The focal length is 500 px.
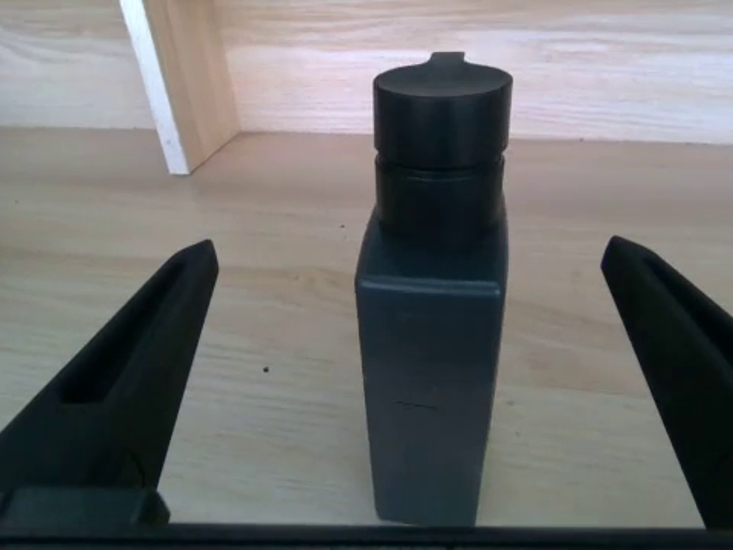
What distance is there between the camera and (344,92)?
1.371 feet

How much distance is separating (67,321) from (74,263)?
0.059 metres

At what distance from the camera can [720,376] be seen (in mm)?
79

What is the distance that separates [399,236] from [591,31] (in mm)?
333

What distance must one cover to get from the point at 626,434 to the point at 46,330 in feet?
0.872

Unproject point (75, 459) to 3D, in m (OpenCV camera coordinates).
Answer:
(-0.038, 0.024, 0.066)

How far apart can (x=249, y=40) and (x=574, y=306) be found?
0.342 meters

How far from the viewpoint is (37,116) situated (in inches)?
20.42

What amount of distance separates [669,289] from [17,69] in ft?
1.957

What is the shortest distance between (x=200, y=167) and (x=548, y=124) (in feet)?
0.911

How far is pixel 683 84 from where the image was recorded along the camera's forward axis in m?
0.355

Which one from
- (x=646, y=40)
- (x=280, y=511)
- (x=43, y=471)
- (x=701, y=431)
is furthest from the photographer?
(x=646, y=40)

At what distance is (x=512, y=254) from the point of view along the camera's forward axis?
274 millimetres

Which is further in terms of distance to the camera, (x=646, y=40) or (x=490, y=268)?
(x=646, y=40)

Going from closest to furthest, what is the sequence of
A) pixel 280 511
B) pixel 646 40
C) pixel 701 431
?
pixel 701 431
pixel 280 511
pixel 646 40

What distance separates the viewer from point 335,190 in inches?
13.77

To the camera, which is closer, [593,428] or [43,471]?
[43,471]

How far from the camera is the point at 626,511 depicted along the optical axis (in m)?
0.157

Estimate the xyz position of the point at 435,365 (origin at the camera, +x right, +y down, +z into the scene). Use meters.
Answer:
(0.016, 0.021, 0.113)

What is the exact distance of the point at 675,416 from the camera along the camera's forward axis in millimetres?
92

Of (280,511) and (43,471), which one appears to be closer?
(43,471)

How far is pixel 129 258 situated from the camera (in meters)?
0.299

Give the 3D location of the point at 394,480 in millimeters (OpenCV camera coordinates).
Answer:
(8, 60, 144)
